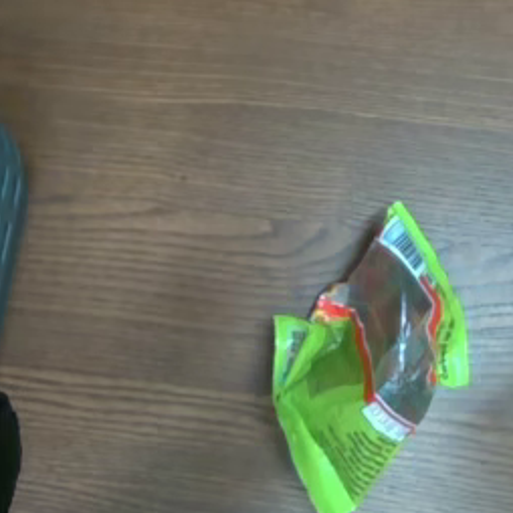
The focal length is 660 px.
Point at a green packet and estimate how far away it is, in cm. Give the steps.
Position in the image: (366, 358)
Opposite edges: (287, 440), (450, 283)
Size in the image = sqrt((450 - 287)^2 + (440 - 283)^2) = 226 px
Actual size: about 14.7 cm
Depth = focal length * actual size / size in the image = 660 * 14.7 / 226 = 42.9 cm
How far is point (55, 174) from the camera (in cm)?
48.3
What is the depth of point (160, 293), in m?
0.466
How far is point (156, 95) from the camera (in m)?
0.502
